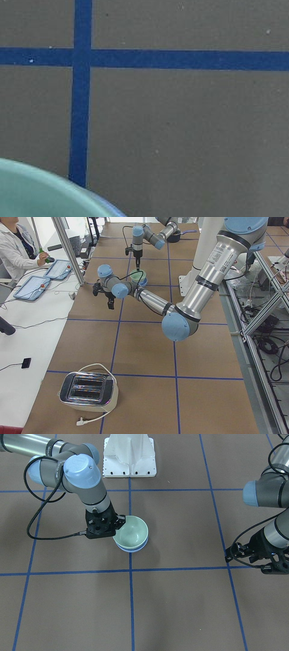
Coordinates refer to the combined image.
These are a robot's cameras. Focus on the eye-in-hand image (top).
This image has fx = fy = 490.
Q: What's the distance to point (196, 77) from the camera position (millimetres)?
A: 265 mm, roughly.
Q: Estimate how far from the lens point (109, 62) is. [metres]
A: Depth: 0.271 m.
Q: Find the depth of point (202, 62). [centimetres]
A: It's about 26.4 cm away.
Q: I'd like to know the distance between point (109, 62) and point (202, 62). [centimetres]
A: 5.1 cm
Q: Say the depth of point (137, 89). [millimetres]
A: It's 269 mm away.
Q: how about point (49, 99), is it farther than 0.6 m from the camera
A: no
